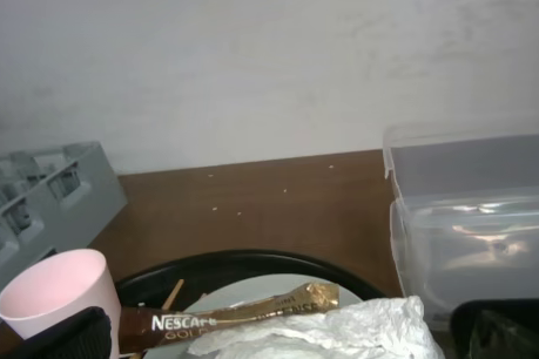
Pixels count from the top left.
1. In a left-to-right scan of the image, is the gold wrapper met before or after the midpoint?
before
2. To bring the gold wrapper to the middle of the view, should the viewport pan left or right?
left
